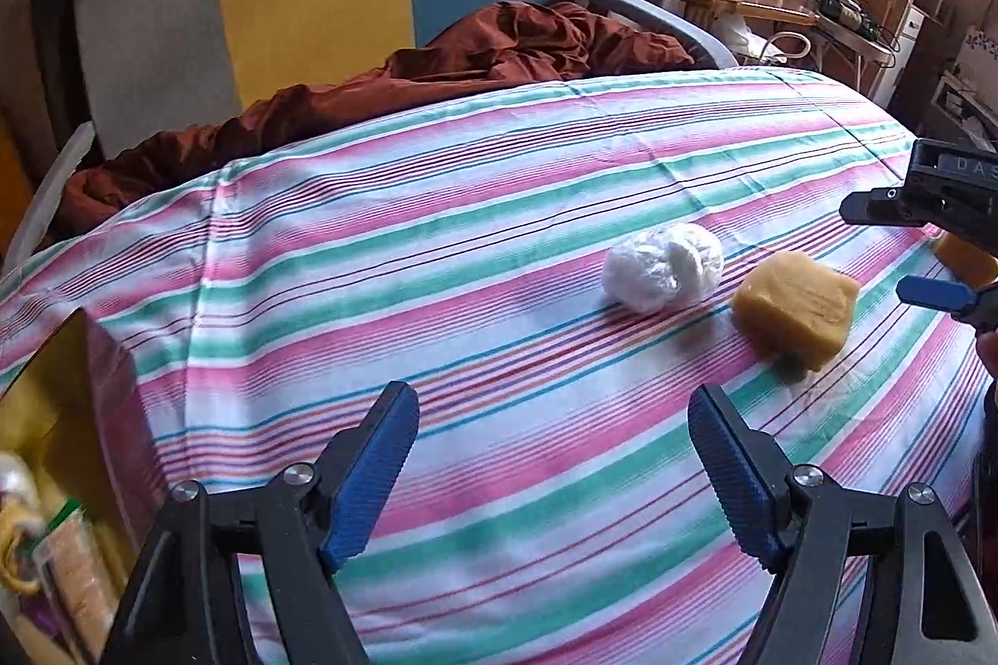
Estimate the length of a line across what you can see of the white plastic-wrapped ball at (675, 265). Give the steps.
Real size ≈ 7.1 cm
Edge pixels: (601, 282), (724, 255)
Apparent size = √((724 − 601)² + (282 − 255)²) = 126 px
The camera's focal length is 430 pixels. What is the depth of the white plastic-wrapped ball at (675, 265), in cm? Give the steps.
Depth = focal length × real size ÷ apparent size = 430 × 7.1 ÷ 126 = 24.2 cm
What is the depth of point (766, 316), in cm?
21.9
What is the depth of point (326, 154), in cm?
31.0
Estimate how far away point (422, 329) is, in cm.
21.5
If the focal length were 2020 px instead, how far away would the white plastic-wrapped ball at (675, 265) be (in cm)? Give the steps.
Depth = focal length × real size ÷ apparent size = 2020 × 7.1 ÷ 126 = 113.8 cm
